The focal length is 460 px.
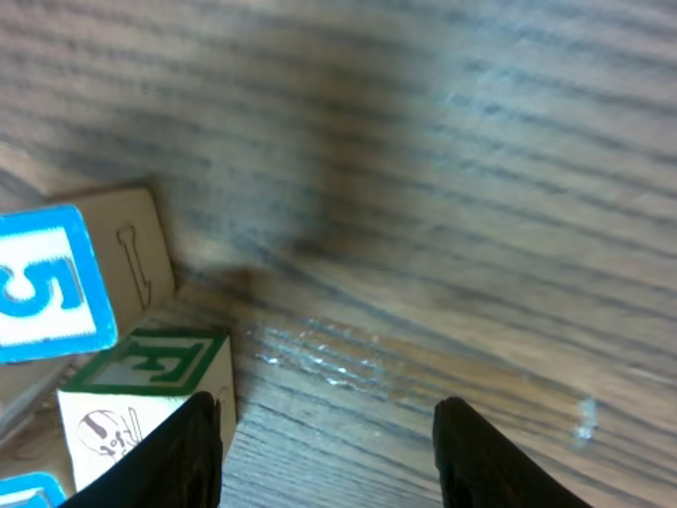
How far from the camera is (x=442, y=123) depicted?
108 mm

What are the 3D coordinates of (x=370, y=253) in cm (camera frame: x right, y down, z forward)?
(0.8, 0.0, 11.7)

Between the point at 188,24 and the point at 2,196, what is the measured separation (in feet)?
0.216

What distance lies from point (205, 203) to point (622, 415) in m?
0.126

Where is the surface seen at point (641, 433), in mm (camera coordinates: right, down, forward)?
(85, 50, 127)

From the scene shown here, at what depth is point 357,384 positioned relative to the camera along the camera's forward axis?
0.415 feet

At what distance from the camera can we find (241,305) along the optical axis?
0.122m

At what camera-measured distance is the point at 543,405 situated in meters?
0.126

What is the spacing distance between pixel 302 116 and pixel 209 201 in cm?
3.1

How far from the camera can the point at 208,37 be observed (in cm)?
10.5

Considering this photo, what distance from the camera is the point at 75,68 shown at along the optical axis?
0.108 meters

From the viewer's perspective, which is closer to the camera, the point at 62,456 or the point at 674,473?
the point at 62,456

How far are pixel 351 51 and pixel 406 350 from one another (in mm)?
76

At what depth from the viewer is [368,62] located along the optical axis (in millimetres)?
105

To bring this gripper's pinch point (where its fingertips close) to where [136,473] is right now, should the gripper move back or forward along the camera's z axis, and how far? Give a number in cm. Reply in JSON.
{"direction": "back", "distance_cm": 3.2}

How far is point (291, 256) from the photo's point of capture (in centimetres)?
11.8

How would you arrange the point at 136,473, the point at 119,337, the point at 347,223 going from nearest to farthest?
the point at 136,473
the point at 119,337
the point at 347,223

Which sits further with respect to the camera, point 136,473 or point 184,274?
point 184,274

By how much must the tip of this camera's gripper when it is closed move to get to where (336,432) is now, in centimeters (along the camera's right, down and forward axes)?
(0.0, 1.7, 3.6)

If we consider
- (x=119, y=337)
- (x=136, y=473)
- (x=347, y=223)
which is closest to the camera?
(x=136, y=473)

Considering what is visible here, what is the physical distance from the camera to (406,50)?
10.4cm

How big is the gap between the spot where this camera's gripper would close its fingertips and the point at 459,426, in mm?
27

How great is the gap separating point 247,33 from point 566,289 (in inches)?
3.94

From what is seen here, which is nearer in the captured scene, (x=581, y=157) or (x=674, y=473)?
(x=581, y=157)

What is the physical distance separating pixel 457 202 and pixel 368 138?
27 mm

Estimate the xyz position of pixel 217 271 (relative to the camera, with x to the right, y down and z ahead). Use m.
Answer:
(-0.031, 0.005, 0.120)

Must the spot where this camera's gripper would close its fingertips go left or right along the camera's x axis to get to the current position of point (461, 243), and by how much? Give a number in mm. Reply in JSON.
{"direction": "right", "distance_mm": 31}
